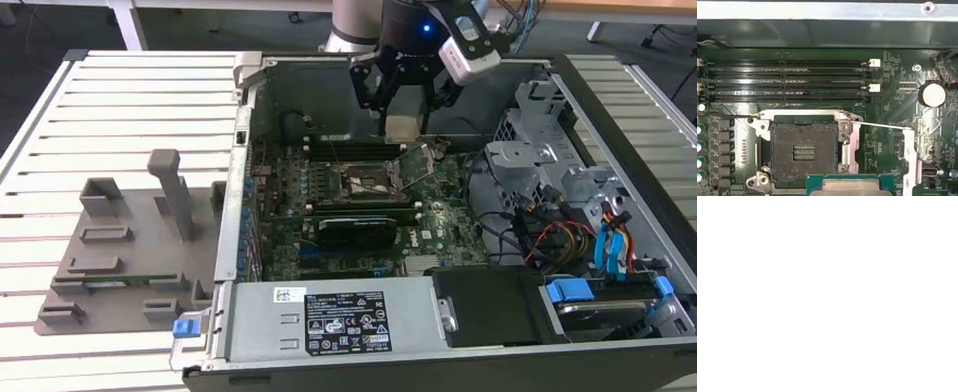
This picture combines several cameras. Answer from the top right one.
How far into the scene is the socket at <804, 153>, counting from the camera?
262 mm
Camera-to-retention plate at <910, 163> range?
217 mm
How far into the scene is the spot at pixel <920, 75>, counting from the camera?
263 mm
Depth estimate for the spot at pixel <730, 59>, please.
263 mm
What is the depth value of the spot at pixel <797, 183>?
266 mm
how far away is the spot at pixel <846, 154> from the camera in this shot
259 mm
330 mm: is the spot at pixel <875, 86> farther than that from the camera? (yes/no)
No
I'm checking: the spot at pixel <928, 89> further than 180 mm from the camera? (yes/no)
Yes
